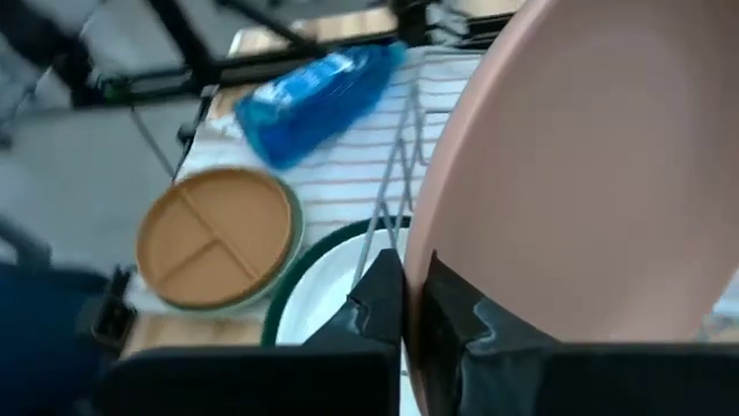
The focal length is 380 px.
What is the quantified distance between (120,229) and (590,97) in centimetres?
163.8

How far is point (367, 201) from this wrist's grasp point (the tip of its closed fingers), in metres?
0.370

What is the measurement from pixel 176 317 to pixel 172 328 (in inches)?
0.52

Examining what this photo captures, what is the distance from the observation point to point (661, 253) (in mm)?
160

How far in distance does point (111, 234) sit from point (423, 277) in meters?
1.640

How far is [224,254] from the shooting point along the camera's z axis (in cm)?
44.2

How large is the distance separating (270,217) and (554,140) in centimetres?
38.8

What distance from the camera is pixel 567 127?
0.398 feet

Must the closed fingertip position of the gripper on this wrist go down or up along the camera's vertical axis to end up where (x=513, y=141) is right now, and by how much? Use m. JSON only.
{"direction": "up", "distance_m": 0.038}

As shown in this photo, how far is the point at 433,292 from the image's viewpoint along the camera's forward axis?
78 millimetres

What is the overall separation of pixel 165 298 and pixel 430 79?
470 mm

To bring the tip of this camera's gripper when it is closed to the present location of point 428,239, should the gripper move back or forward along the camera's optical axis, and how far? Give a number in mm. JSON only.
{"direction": "back", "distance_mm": 22}

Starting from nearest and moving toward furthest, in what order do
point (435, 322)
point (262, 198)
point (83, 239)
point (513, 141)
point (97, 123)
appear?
point (435, 322) → point (513, 141) → point (262, 198) → point (83, 239) → point (97, 123)

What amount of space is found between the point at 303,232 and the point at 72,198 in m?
1.589

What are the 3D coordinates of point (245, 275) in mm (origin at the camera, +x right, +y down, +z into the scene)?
(-139, 79, 424)

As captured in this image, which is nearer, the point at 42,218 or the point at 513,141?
the point at 513,141

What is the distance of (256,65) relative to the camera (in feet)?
2.172

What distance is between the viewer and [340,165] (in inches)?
20.39

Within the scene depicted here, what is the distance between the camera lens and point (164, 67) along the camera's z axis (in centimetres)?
69.4

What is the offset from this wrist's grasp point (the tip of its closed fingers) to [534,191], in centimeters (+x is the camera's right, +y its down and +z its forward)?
(4.5, -2.3, 1.5)

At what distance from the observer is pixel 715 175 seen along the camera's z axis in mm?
154

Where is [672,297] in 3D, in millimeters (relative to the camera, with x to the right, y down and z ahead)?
(135, 41, 165)

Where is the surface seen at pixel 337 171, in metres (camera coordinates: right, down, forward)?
(-0.042, -0.047, 0.513)

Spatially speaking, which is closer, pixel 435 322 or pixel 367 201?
pixel 435 322

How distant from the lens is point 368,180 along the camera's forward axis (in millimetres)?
496

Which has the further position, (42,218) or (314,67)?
(42,218)

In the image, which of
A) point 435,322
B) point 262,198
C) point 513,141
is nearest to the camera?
point 435,322
